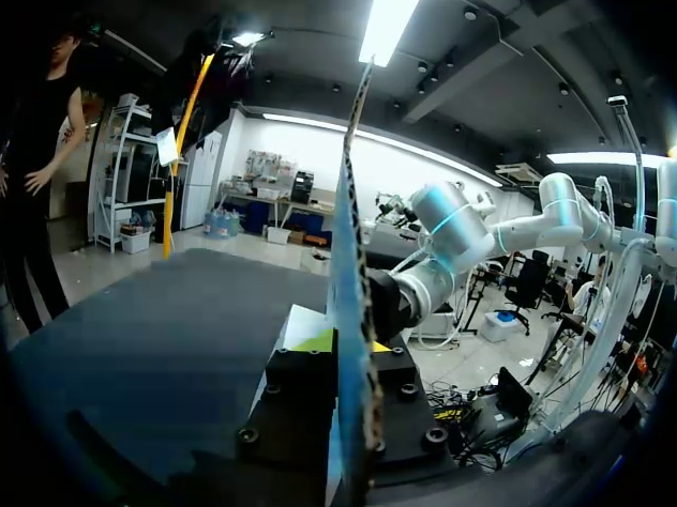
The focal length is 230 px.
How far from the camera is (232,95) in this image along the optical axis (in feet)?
2.80

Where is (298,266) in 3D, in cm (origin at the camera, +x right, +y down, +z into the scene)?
(-55.5, 18.5, 309.5)

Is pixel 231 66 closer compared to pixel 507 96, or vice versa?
pixel 231 66

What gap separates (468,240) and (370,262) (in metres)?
1.05

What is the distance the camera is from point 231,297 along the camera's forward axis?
47.1cm

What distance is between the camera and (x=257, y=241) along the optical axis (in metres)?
3.88

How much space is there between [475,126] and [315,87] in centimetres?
351.0

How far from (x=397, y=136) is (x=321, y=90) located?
192.8 centimetres

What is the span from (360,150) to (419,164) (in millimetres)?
1422

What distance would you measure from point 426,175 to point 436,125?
1.24m

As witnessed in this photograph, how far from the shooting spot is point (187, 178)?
10.361 ft

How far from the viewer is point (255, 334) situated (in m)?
0.38

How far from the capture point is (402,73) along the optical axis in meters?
2.69

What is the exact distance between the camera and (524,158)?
325.3cm

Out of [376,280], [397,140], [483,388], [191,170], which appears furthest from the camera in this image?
[397,140]

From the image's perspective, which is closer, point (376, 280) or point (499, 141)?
point (376, 280)

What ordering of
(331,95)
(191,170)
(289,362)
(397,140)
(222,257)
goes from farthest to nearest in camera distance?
(397,140), (331,95), (191,170), (222,257), (289,362)

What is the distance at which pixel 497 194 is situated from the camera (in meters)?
4.94

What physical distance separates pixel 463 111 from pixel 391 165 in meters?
2.06

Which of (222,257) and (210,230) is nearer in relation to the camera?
(222,257)

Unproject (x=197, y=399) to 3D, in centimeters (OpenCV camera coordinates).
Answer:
(-17.7, 18.6, 19.9)

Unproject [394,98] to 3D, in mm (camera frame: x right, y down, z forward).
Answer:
(1124, -3101, 3672)

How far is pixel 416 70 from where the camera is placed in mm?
2470
